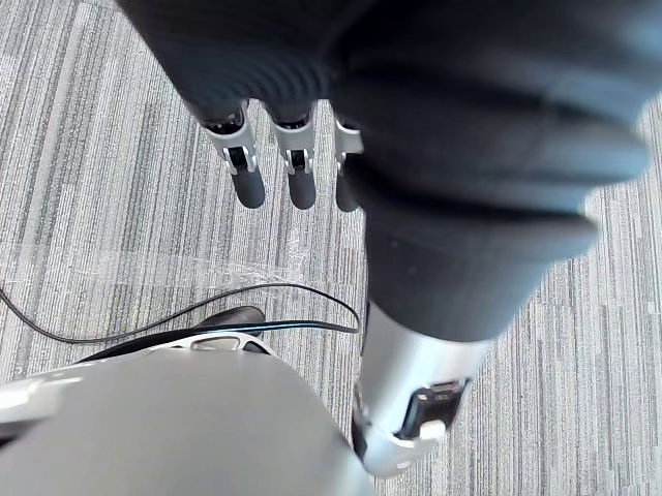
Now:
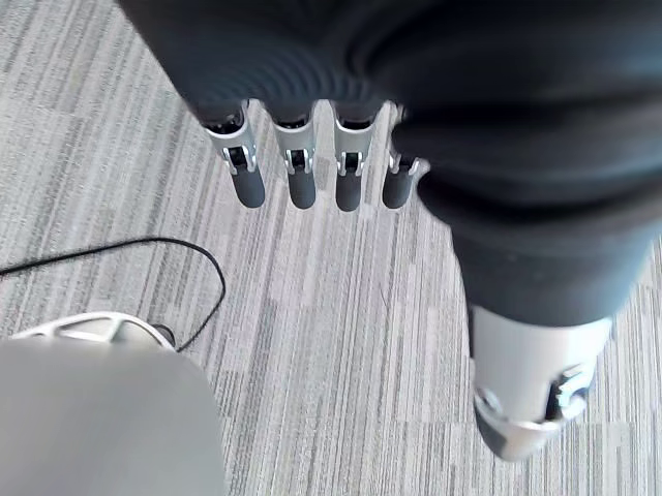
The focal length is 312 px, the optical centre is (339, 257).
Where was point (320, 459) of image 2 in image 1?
hidden
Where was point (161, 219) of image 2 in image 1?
hidden
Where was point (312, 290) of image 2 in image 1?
hidden
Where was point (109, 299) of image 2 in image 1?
hidden
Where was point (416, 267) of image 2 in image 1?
hidden
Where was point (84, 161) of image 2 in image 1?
hidden
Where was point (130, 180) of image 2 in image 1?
hidden
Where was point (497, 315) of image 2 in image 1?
on the gripper
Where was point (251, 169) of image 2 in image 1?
on the gripper
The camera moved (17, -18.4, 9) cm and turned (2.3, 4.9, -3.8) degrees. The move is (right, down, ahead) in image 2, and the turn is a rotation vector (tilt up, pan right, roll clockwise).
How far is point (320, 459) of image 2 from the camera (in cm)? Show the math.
Same point in image 1: hidden, so can't triangulate
Depth ≈ 60.2 cm
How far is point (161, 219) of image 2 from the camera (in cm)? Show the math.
Same point in image 1: hidden, so can't triangulate
Depth ≈ 53.1 cm
